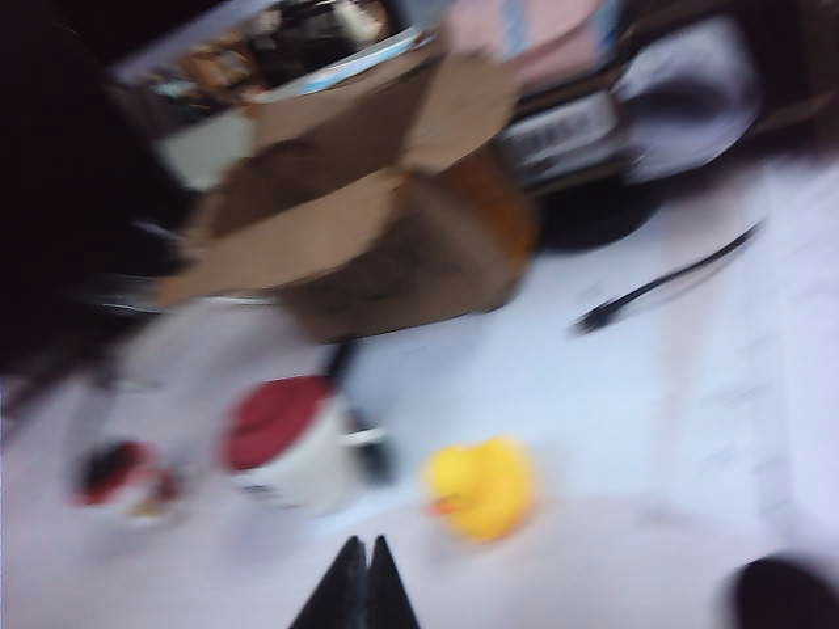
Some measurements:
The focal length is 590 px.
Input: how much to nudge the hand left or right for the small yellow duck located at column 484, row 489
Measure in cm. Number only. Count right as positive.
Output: 3.2
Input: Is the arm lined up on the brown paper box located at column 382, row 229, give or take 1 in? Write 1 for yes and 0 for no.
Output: 0
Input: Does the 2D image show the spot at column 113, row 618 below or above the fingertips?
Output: below
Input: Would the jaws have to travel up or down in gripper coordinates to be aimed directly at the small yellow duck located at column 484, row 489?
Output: down
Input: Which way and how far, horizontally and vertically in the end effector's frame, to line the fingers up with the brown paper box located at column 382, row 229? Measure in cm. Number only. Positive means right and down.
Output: [-2.0, 4.9]
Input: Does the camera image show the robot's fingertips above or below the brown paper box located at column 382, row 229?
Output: below
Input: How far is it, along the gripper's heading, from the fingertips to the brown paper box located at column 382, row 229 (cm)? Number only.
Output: 23.6
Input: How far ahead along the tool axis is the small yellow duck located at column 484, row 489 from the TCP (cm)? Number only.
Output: 12.2
